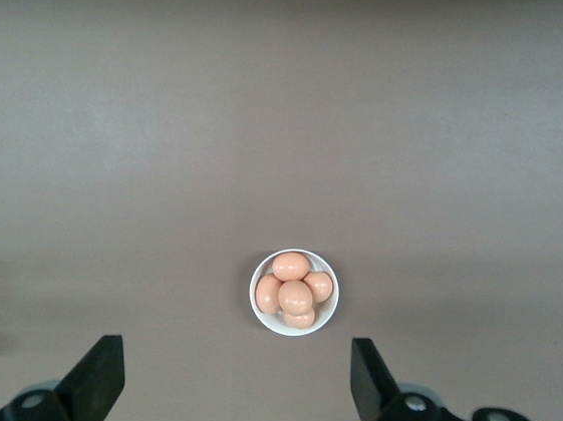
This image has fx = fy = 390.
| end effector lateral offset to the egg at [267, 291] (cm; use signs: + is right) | 1.5 |
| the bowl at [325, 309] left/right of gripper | right |
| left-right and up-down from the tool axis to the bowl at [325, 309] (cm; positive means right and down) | [9.5, 12.5] |
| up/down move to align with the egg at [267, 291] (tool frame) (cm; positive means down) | 9.6 |
